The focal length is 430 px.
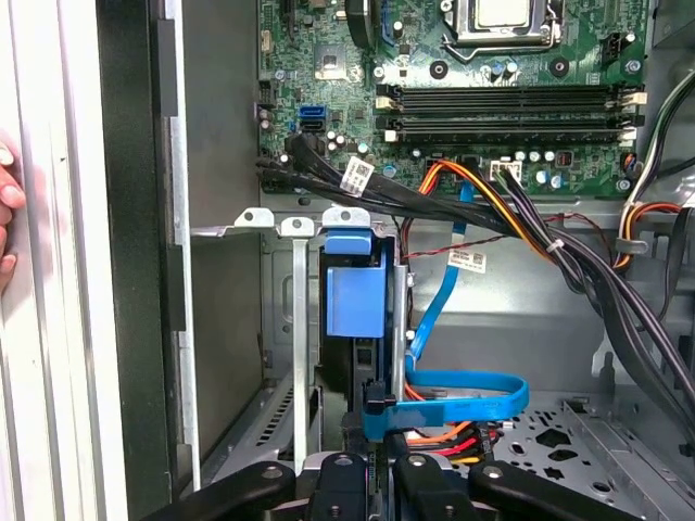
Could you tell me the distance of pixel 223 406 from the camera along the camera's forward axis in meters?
0.238

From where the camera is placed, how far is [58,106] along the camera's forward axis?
1.098 ft

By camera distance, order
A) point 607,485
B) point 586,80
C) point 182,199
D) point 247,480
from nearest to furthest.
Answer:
point 247,480 < point 182,199 < point 607,485 < point 586,80

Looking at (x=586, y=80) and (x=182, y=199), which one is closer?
(x=182, y=199)

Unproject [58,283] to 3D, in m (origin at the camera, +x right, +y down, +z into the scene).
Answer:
(-0.238, 0.014, 0.353)

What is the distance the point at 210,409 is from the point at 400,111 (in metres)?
0.210

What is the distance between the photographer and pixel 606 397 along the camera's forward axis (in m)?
0.307

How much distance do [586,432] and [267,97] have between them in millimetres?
303

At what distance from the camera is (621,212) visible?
284mm

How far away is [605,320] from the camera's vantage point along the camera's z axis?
0.673ft

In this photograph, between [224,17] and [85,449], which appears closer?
[224,17]

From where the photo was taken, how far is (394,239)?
0.169 meters

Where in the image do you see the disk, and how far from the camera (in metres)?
[353, 299], 0.161 metres

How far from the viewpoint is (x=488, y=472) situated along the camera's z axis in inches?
4.03

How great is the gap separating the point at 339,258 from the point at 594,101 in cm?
21.4

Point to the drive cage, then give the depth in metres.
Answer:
(253, 216), 0.160 metres

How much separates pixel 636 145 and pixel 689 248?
0.295 feet

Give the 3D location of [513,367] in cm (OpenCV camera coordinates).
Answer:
(12.4, 7.5, 31.8)

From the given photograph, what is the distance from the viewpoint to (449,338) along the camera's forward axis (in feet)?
1.052

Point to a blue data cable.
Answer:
(469,409)
